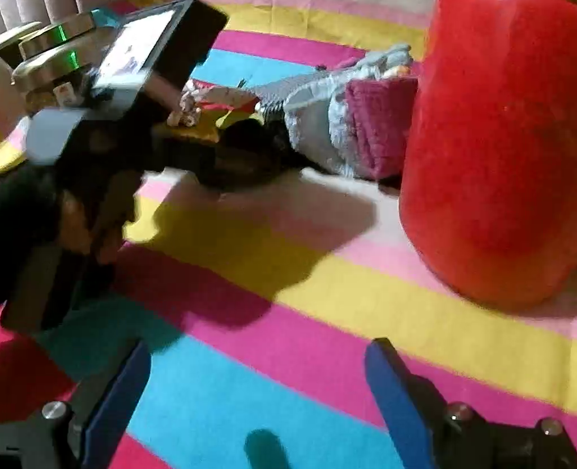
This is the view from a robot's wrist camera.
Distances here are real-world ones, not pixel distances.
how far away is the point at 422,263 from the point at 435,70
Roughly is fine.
12 centimeters.
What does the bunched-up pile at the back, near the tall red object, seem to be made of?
Fabric
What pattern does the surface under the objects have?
Multicoloured stripes
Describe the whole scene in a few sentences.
A brightly coloured surface holds a large red cylindrical object on the right and a bunched-up pile of cloth items towards the back. A black device reaches in from the left, with some round metallic-looking items behind it. Dark gripper fingers show along the bottom edge.
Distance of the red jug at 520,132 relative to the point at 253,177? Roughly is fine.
21 centimeters.
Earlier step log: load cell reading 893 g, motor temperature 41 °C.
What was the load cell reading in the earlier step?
893 g
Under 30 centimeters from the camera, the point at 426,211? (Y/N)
Y.
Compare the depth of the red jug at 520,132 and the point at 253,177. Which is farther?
The point at 253,177.
